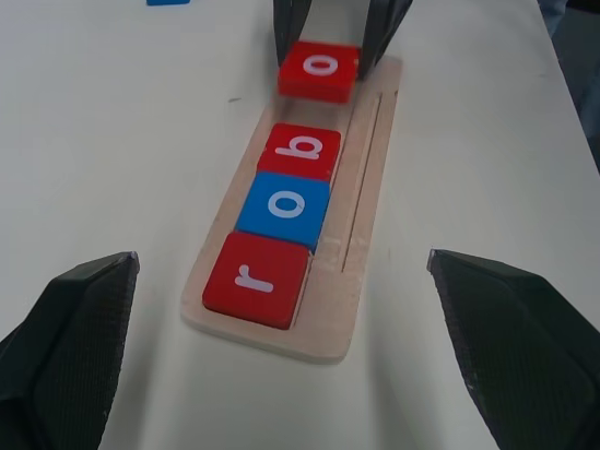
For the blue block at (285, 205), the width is 1 inch.
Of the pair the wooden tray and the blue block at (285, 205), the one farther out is the blue block.
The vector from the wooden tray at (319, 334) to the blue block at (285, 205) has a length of 2 inches.
